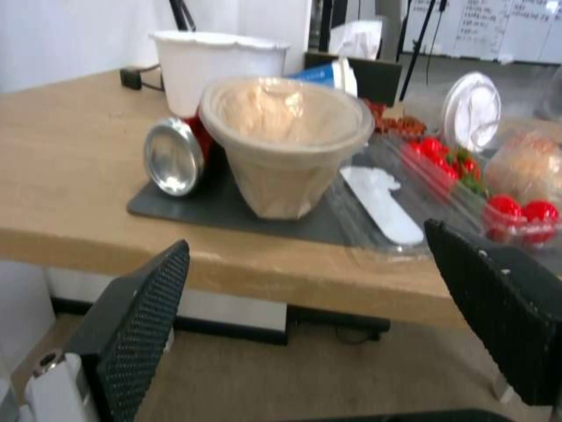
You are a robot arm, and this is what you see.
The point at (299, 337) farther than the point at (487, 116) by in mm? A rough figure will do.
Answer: 741 mm.
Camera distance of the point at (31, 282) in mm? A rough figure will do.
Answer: 962 mm.
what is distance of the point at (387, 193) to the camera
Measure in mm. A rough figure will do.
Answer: 280 mm.
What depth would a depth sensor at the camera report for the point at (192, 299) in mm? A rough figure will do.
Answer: 1048 mm.
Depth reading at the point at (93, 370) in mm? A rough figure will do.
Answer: 63 mm.
